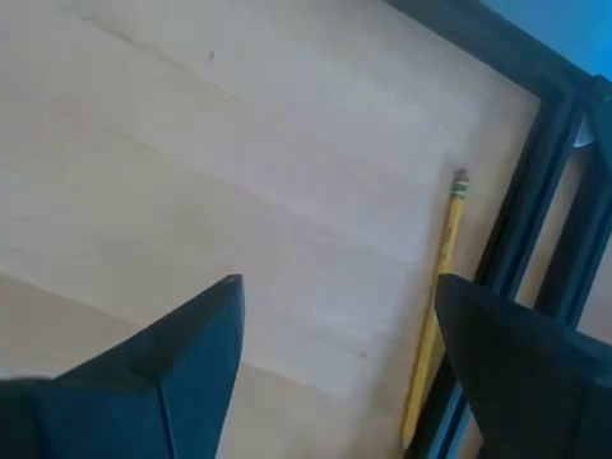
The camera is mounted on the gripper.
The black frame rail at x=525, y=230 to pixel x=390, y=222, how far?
They're about 9.3 centimetres apart.
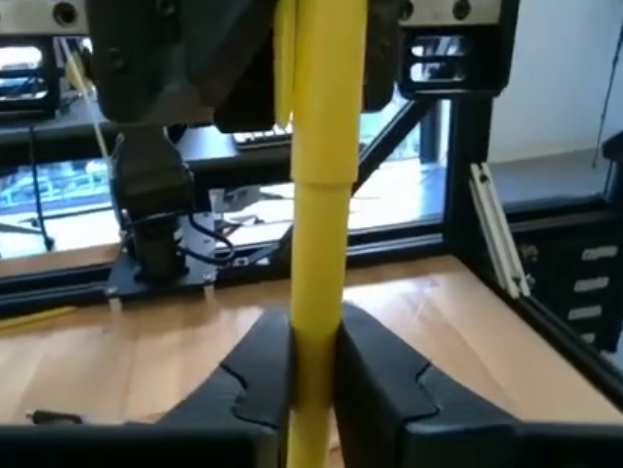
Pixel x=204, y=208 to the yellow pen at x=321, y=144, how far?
They're about 80.7 centimetres apart.
